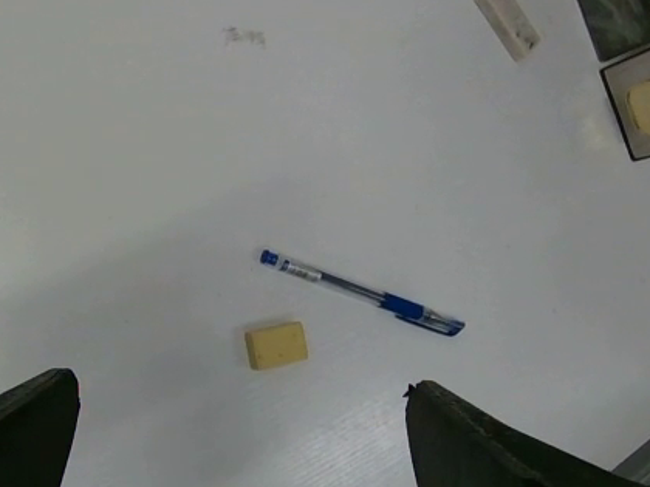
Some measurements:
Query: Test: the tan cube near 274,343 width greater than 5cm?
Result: no
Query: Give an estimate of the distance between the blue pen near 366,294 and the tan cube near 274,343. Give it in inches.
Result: approx 3in
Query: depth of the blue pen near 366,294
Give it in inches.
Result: Close to 15in.
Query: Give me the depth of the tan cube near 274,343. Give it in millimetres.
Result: Roughly 346mm from the viewpoint.
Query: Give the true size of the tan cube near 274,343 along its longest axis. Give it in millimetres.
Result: Maybe 36mm.
